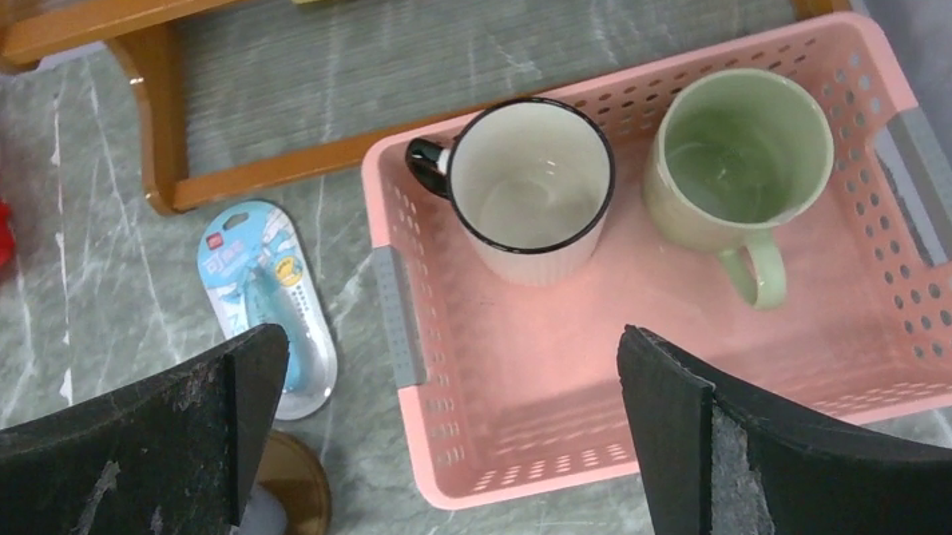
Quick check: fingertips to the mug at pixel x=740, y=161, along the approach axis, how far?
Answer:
0.209 m
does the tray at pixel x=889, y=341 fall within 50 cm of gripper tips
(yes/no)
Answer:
Yes
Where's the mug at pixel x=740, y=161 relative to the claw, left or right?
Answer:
Right
